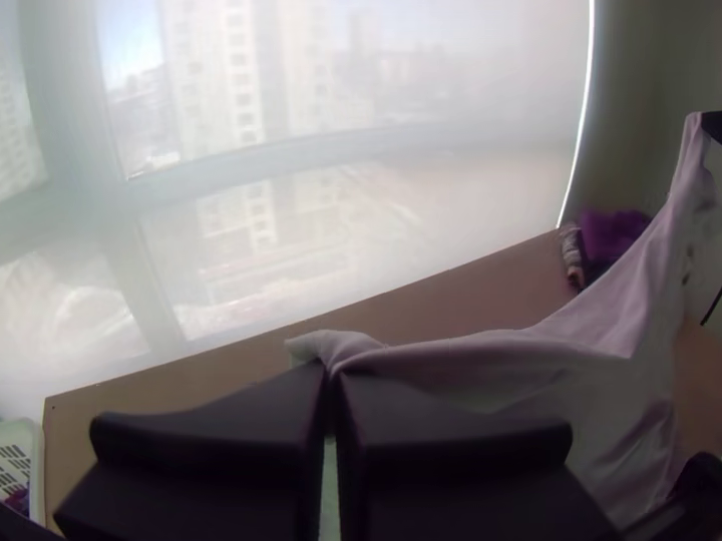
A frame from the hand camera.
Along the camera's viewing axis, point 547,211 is 107.1 cm out.
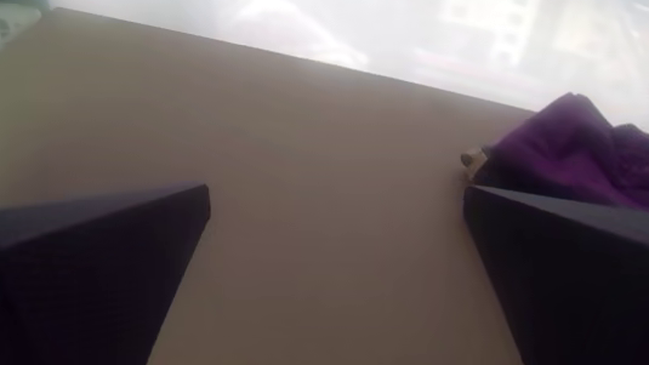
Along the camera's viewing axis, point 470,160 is 48.1 cm out.
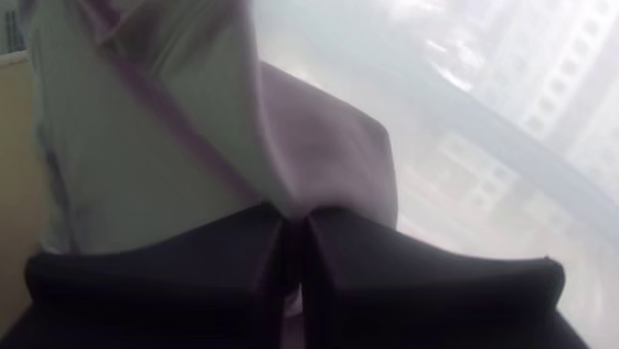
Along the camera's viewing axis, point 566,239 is 59.6 cm out.
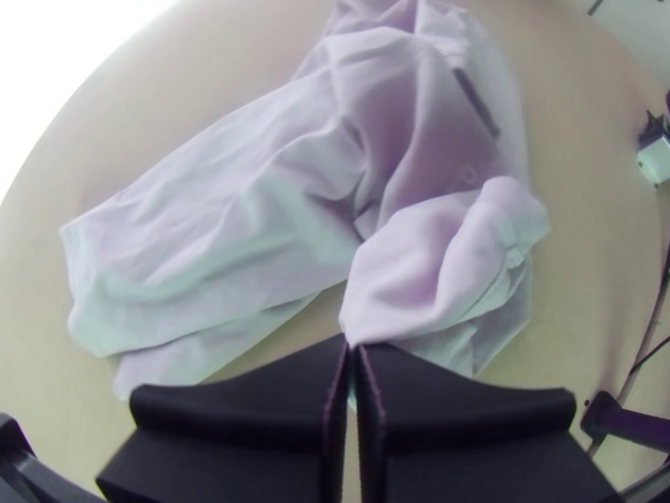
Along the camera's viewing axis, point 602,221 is 24.8 cm out.
